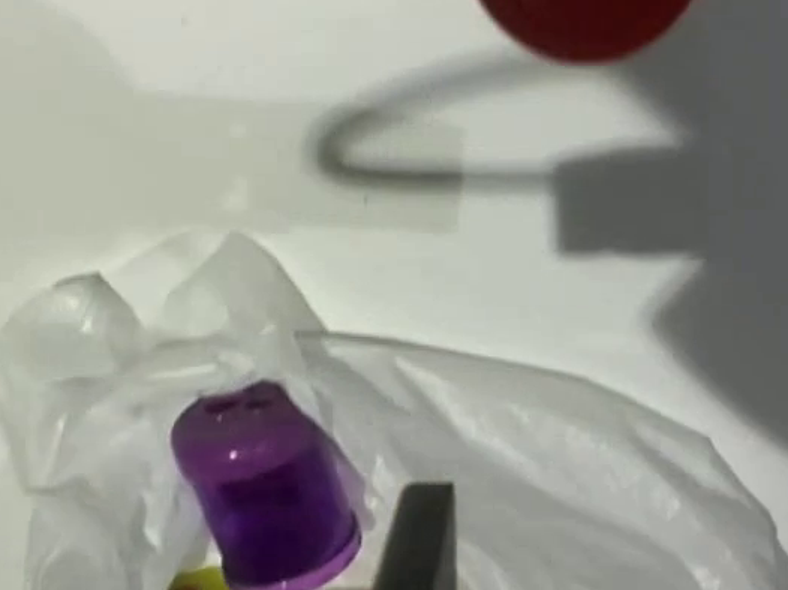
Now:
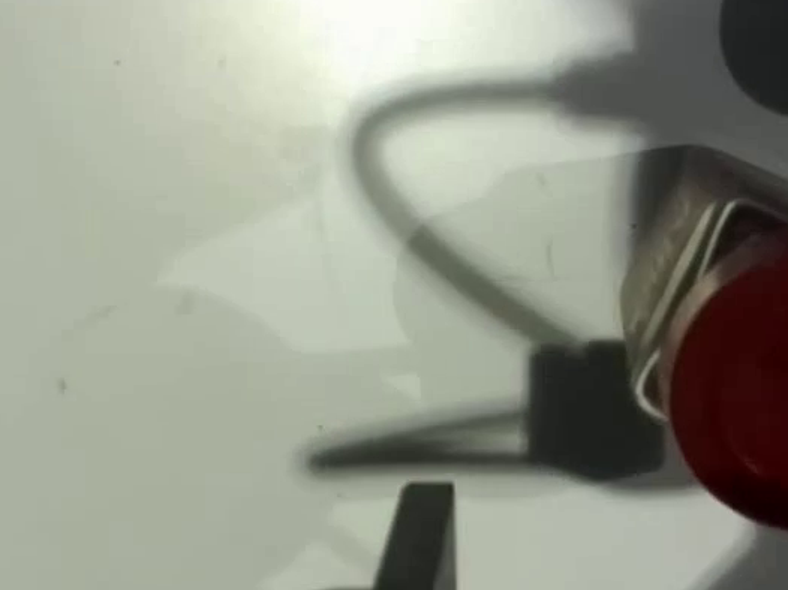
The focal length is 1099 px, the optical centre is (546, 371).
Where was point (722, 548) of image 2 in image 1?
[550, 150]
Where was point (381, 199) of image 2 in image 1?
out of view
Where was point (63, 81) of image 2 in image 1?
out of view
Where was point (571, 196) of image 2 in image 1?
out of view
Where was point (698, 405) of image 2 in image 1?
out of view
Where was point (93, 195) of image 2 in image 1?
out of view
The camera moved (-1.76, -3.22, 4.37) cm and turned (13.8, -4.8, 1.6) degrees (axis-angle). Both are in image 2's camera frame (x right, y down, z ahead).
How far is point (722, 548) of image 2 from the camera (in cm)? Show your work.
Same point in image 1: (550, 150)
Lens distortion: small
With the camera's turn undone = (550, 150) rotated by (-13.8, 4.8, -1.6) degrees = (639, 416)
Parallax in y = 416 − 548 = -132 px
Pixels from centre = 416 − 371 = 45 px
Depth = (focal length × move down − pixels from centre × move ahead) ÷ parallax = (1099 × (-3.22) − 45 × 4.37) ÷ (-132) = (-3538.78 − 196.65) ÷ (-132) = -3735.43 ÷ (-132) = 28.3 cm
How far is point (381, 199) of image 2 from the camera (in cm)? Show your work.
Same point in image 1: out of view, so can't triangulate
Estimated depth ≈ 25.9 cm
